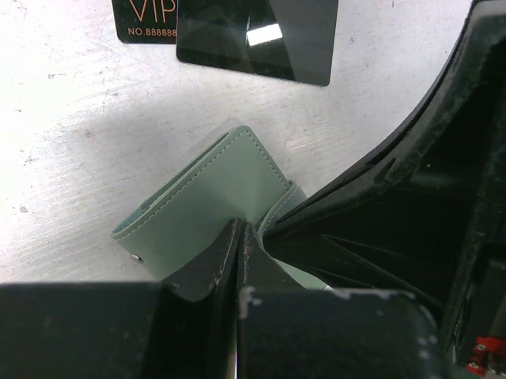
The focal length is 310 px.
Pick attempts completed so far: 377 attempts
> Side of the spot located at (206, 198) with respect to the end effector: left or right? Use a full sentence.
To bring the tool in line with the spot located at (206, 198), nudge it left.
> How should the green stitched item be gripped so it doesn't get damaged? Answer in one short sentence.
Grip it gently so that its soft material isn't creased or scratched.
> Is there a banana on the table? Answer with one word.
No
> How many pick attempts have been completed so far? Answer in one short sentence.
So far, 377 attempts have been completed.
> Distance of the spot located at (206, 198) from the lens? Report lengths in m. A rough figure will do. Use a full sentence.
The camera depth at the spot located at (206, 198) is 0.14m.
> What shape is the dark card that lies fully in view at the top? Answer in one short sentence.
It is a rectangle with rounded corners.
